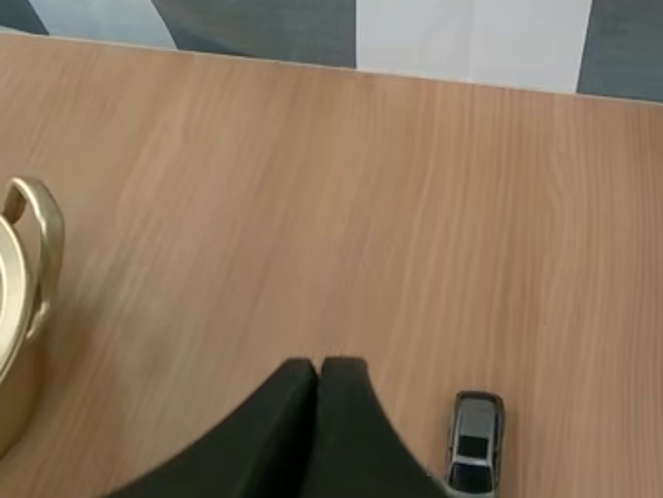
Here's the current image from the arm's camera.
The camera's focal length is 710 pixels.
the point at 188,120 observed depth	0.492 metres
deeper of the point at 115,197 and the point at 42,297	The point at 115,197
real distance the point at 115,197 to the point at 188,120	0.074 metres
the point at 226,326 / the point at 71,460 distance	0.100 metres
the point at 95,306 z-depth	0.422 metres
